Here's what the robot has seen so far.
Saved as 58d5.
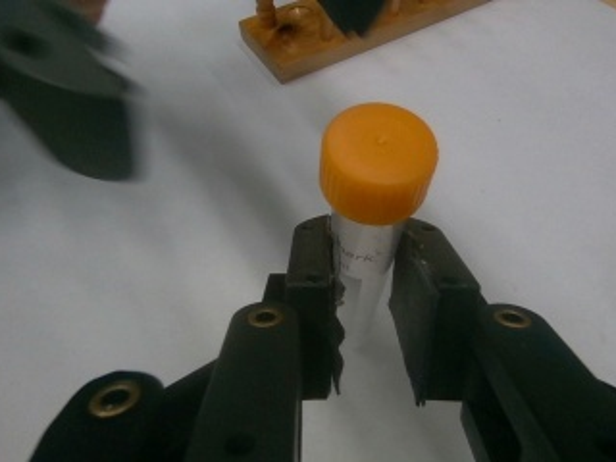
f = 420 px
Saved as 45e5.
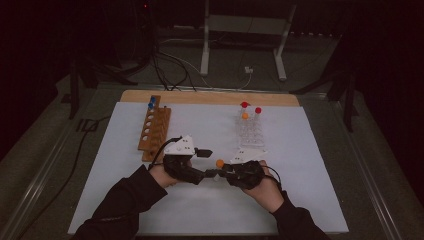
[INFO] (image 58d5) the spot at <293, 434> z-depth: 2 in
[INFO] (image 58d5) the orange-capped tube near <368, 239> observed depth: 3 in
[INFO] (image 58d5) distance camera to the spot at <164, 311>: 8 in
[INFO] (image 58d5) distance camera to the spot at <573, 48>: 12 in
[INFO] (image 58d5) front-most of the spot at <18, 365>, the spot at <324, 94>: the spot at <18, 365>
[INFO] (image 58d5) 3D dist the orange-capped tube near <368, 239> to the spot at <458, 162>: 8 in
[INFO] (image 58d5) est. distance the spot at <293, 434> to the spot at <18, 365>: 8 in
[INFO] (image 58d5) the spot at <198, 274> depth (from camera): 9 in
